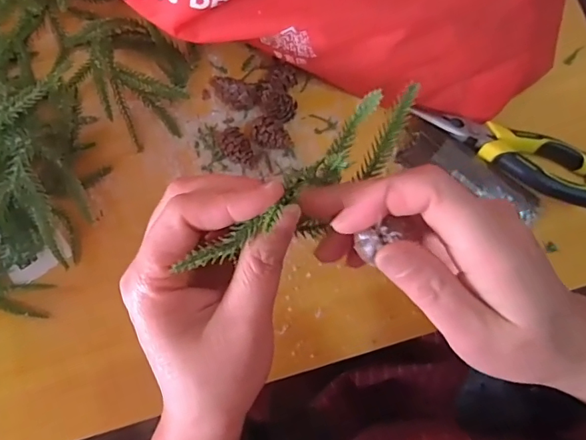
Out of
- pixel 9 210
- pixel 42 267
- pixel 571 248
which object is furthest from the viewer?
pixel 571 248

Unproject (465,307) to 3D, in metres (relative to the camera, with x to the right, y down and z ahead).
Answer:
(0.065, 0.033, 0.188)

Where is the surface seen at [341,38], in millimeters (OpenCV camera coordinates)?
(32, -120, 320)

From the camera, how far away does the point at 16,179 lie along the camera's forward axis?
0.32 metres

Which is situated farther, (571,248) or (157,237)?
(571,248)

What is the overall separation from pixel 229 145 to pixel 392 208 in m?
0.21

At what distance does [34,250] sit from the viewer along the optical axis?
1.195 ft

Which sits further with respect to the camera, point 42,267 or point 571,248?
point 571,248

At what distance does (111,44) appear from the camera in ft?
1.21

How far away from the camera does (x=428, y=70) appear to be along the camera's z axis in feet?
1.13

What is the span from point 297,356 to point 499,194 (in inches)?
7.61

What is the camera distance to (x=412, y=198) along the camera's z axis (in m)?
0.18

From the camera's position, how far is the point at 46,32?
39.5 cm

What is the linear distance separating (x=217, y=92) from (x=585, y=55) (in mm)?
307

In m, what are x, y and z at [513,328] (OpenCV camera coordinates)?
(0.083, 0.041, 0.188)

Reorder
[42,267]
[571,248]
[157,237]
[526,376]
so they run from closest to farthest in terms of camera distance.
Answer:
[157,237] < [526,376] < [42,267] < [571,248]

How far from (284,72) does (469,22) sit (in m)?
0.14

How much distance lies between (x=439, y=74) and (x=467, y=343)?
0.720ft

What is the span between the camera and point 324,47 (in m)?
0.33

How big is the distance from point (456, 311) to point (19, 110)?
0.28 m

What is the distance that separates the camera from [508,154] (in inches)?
14.52

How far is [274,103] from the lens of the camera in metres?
0.37

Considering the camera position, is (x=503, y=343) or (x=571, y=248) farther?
(x=571, y=248)
